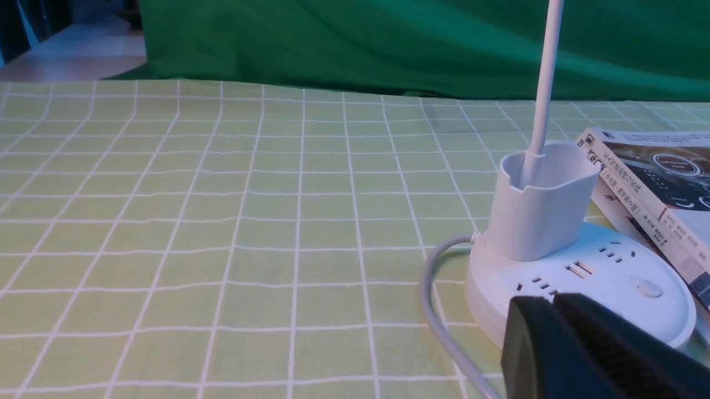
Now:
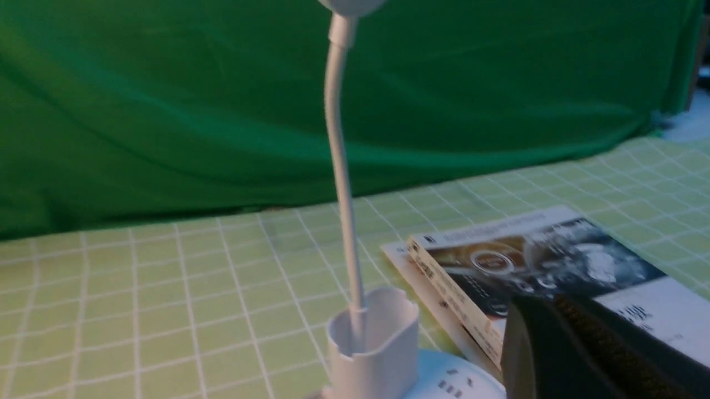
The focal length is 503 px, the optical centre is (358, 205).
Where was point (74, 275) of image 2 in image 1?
[252, 118]
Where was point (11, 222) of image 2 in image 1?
[207, 66]
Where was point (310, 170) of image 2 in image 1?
[482, 59]
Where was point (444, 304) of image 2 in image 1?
[610, 197]
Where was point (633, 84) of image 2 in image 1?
out of view
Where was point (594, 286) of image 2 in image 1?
out of view
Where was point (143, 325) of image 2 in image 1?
[308, 163]
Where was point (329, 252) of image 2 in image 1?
[488, 139]
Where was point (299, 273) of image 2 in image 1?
[455, 151]
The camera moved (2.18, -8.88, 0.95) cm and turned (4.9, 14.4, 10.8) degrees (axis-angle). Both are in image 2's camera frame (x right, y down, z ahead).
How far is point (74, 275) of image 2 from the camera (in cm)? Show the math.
In image 1: (252, 118)
Lens distortion: small
With the camera's turn undone = (252, 118) rotated by (-4.9, -14.4, -10.8) degrees = (100, 191)
Parallax in y = 191 - 275 = -84 px
Pixels from centre = 191 - 205 = -14 px
Depth = (focal length * move down - pixels from centre * move ahead) / parallax = (503 * (-8.88) - (-14) * 0.95) / (-84) = (-4466.64 - (-13.3)) / (-84) = -4453.34 / (-84) = 53.0 cm
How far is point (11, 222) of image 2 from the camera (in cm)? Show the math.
In image 1: (207, 66)
Lens distortion: small
With the camera's turn undone = (207, 66) rotated by (-4.9, -14.4, -10.8) degrees = (37, 144)
Parallax in y = 144 - 222 = -78 px
Pixels from centre = 144 - 205 = -61 px
Depth = (focal length * move down - pixels from centre * move ahead) / parallax = (503 * (-8.88) - (-61) * 0.95) / (-78) = (-4466.64 - (-57.95)) / (-78) = -4408.69 / (-78) = 56.5 cm
